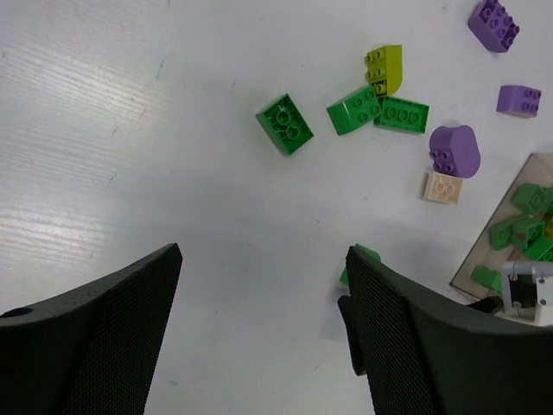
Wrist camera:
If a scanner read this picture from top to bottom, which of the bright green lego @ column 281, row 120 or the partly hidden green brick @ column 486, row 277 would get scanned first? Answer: the bright green lego
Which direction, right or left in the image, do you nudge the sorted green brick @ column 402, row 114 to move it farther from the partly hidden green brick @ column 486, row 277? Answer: left
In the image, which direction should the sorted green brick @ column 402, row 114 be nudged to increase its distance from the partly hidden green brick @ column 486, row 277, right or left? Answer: left
